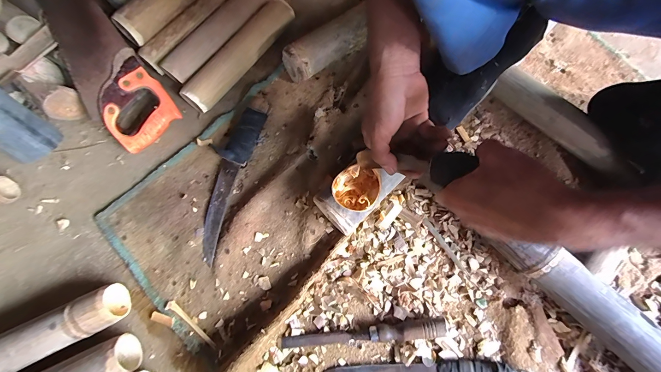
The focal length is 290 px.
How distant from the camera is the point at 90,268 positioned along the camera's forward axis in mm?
466

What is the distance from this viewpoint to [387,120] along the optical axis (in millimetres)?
325

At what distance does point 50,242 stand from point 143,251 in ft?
0.538

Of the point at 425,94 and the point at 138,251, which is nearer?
the point at 425,94

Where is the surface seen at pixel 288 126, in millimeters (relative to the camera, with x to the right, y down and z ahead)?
(-78, -110, 531)

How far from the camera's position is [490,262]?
17.46 inches

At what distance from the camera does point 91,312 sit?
0.388m

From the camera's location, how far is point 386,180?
42.7 cm

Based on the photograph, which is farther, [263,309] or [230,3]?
[230,3]

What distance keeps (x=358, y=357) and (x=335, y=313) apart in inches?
2.69

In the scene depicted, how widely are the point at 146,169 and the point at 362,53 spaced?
456mm

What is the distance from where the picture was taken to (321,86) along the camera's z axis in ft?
1.819

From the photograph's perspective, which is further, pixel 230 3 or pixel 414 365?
pixel 230 3

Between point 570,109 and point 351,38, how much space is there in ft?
1.240

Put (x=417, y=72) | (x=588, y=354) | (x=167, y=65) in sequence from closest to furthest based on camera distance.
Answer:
(x=417, y=72) → (x=588, y=354) → (x=167, y=65)

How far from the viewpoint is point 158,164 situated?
0.514 meters

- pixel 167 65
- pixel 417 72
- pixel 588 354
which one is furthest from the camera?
pixel 167 65

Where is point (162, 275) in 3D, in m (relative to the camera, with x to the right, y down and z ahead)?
(-0.268, 0.143, 0.456)

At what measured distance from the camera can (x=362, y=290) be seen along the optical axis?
1.411ft

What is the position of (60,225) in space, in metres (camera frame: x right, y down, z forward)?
(-0.457, 0.066, 0.484)

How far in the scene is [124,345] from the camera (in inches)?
15.90

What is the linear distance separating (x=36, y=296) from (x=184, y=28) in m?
0.517
